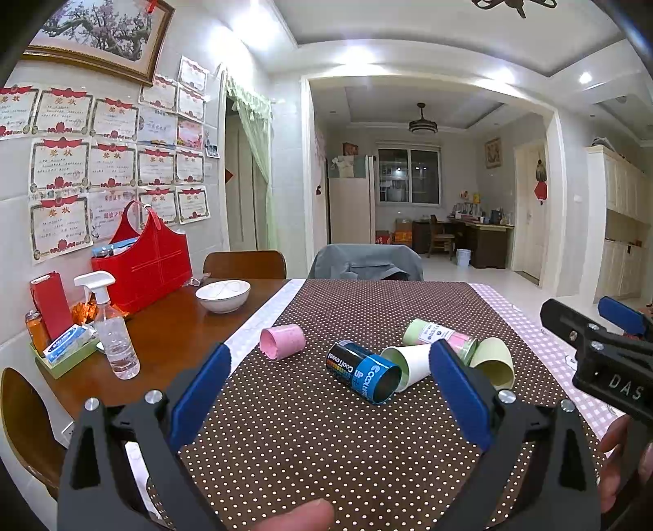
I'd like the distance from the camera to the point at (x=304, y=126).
2.254 meters

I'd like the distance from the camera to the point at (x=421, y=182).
4.686 meters

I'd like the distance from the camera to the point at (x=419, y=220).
4.700 meters

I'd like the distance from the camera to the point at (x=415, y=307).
0.667 meters

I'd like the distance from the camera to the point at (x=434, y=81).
1.951 meters

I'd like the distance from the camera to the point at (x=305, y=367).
0.434 meters

